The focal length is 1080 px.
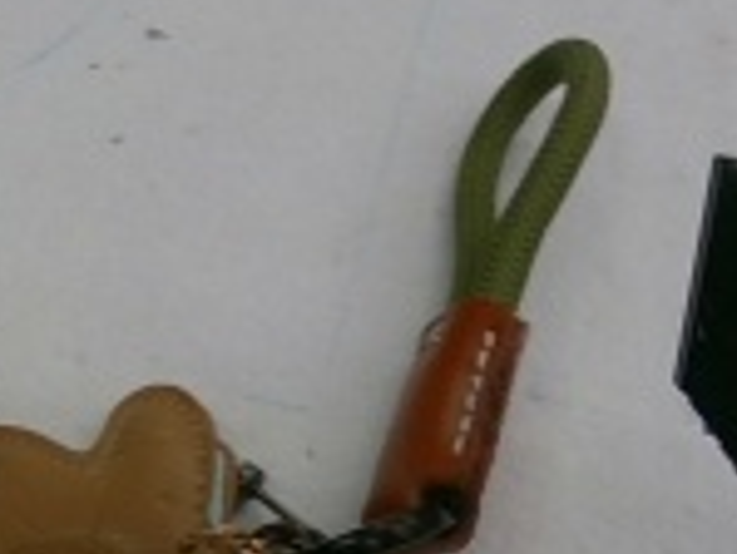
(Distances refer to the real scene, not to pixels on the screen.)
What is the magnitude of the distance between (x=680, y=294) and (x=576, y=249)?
1.8cm

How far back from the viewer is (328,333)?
6.91 inches

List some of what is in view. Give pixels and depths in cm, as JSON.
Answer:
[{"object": "keychain", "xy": [447, 422], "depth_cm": 15.0}, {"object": "tan bear-shaped charm", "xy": [42, 551], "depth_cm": 14.4}]

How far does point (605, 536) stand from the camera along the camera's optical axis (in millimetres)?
160

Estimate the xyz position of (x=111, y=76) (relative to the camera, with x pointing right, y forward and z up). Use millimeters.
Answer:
(-52, 212, 40)

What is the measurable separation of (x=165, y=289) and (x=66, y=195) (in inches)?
1.14

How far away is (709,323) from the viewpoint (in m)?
0.113

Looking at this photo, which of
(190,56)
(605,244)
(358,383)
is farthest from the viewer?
(190,56)

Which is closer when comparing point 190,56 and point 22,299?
point 22,299

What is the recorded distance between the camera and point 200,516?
0.149 metres

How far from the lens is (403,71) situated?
21.7cm

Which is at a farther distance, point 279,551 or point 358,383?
point 358,383

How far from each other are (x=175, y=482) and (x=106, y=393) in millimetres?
23

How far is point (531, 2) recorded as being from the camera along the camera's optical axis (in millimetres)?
233

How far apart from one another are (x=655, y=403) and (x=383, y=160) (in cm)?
6.4

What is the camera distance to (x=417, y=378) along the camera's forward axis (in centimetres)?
15.7

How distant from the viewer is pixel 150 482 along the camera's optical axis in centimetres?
15.1

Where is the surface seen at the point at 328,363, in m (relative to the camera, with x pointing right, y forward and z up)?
(-0.007, 0.172, -0.014)
